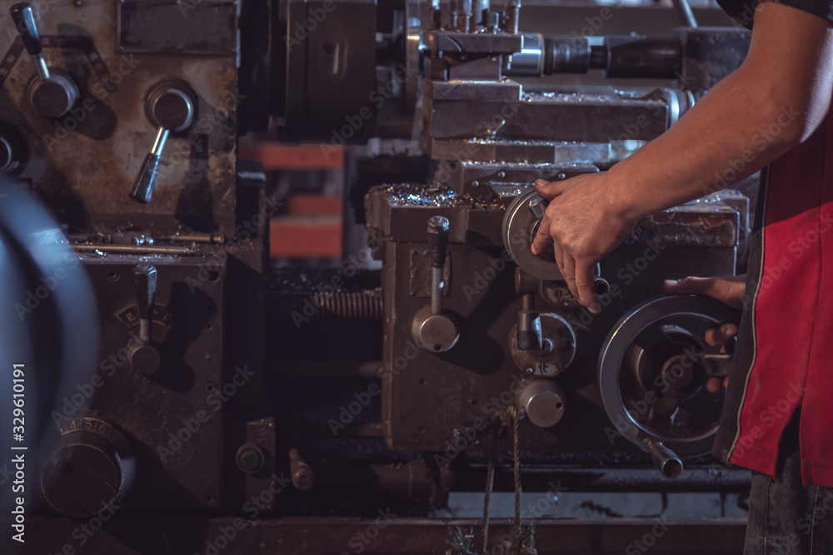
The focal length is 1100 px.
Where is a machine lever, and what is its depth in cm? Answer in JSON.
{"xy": [434, 315], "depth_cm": 137.8}
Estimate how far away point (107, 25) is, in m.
1.44
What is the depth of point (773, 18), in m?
1.06
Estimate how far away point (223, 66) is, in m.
1.47
